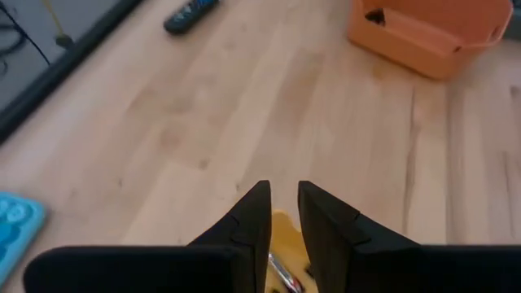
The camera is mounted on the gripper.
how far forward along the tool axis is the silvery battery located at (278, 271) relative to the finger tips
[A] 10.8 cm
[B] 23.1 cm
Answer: A
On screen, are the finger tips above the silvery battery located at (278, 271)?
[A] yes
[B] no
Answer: A
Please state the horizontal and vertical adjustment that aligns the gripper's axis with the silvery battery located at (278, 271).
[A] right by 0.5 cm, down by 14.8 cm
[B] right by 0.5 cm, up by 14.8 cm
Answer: A
